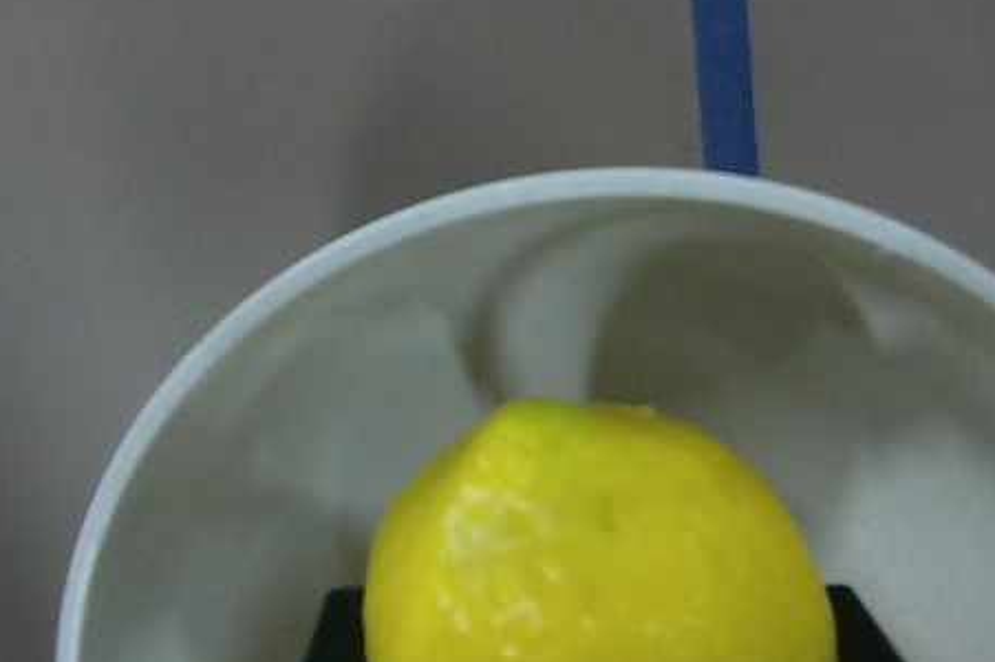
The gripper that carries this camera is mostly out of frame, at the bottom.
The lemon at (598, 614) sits 27 mm from the gripper's fingertips.
